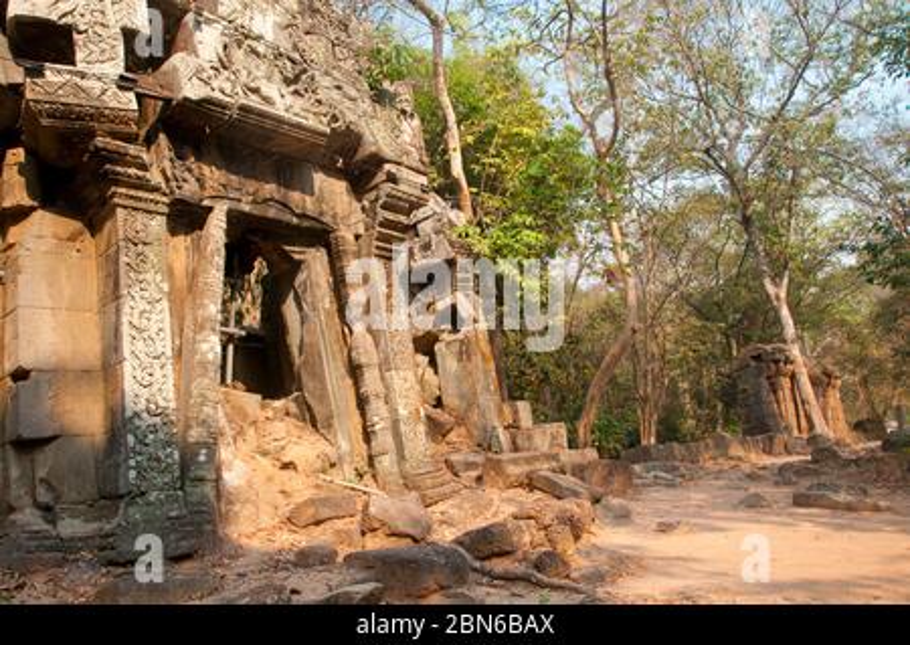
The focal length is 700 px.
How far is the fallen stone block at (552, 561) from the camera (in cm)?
482.4
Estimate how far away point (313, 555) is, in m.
4.78
